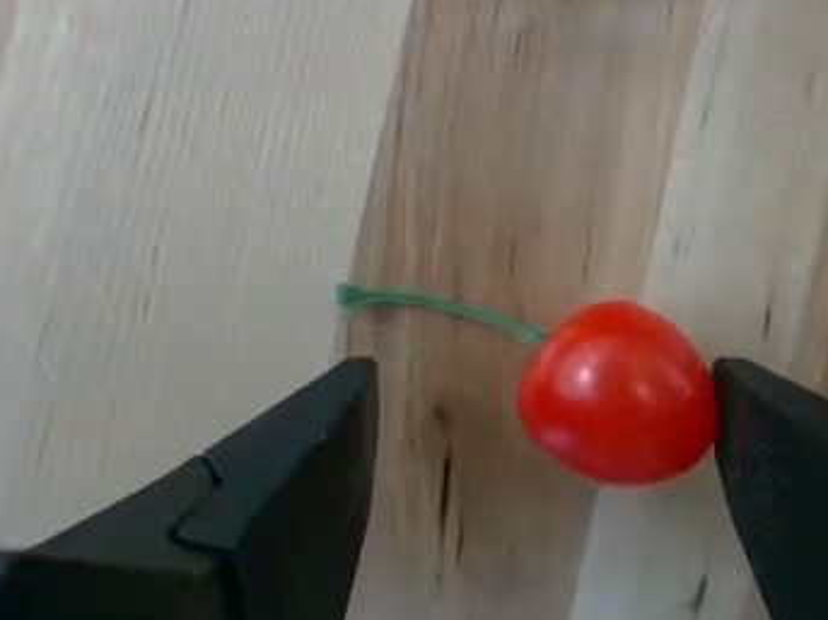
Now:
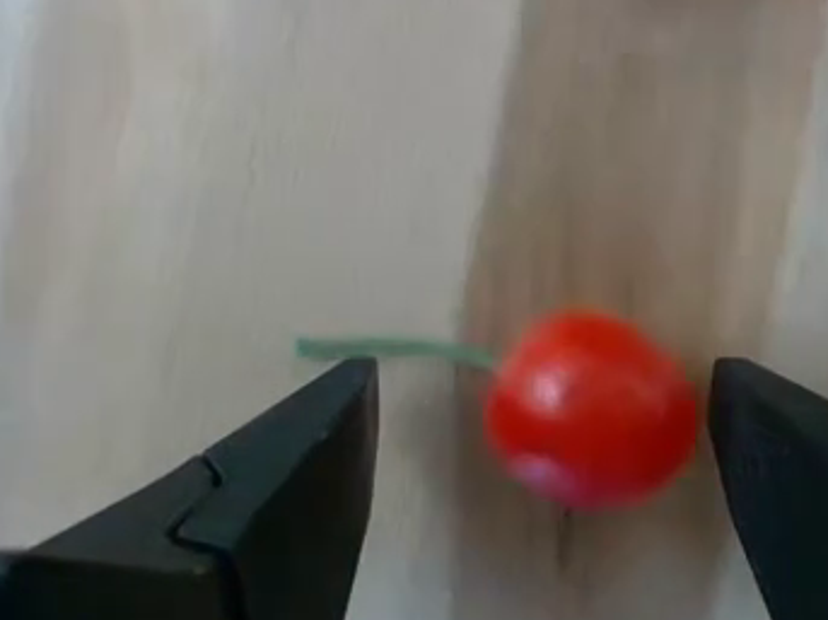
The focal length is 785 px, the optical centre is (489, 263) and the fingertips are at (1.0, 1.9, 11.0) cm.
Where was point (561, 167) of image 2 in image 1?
[450, 142]
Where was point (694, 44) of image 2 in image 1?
[579, 30]
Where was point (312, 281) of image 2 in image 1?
[202, 243]
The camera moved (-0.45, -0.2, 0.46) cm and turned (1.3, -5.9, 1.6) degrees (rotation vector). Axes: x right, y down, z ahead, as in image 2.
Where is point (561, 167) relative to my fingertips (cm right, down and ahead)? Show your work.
Same point in image 1: (450, 142)
Lens distortion: small
With the camera's turn undone = (450, 142) rotated by (-1.3, 5.9, -1.6) degrees = (528, 160)
Parallax in x = 528 - 561 = -33 px
Pixels from centre = 528 - 489 = 39 px
Depth = (focal length * move right - pixels from centre * move ahead) / parallax = (785 * (-0.45) - 39 * 0.46) / (-33) = (-353.25 - 17.94) / (-33) = -371.19 / (-33) = 11.2 cm
Right of the camera = (x - centre x) * depth / focal length = (561 - 489) * 11.2 / 785 = 1.0 cm
Down from the camera = (y - centre y) * depth / focal length = (167 - 263) * 11.2 / 785 = -1.4 cm
Offset = (right, down, depth) - fingertips = (1.0, -1.4, 11.2) - (1.0, 1.9, 11.0) = (0.0, -3.3, 0.2) cm
Between the fingers? no
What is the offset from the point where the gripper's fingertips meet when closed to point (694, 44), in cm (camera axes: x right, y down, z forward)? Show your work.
Same point in image 1: (579, 30)
Lens distortion: small
With the camera's turn undone = (579, 30) rotated by (-1.3, 5.9, -1.6) degrees = (655, 42)
Parallax in x = 655 - 694 = -39 px
Pixels from centre = 655 - 489 = 166 px
Depth = (focal length * move right - pixels from centre * move ahead) / parallax = (785 * (-0.45) - 166 * 0.46) / (-39) = (-353.25 - 76.36) / (-39) = -429.61 / (-39) = 11.0 cm
Right of the camera = (x - centre x) * depth / focal length = (694 - 489) * 11.0 / 785 = 2.9 cm
Down from the camera = (y - centre y) * depth / focal length = (44 - 263) * 11.0 / 785 = -3.1 cm
Offset = (right, down, depth) - fingertips = (2.9, -3.1, 11.0) - (1.0, 1.9, 11.0) = (1.9, -5.0, 0.0) cm
Between the fingers? no
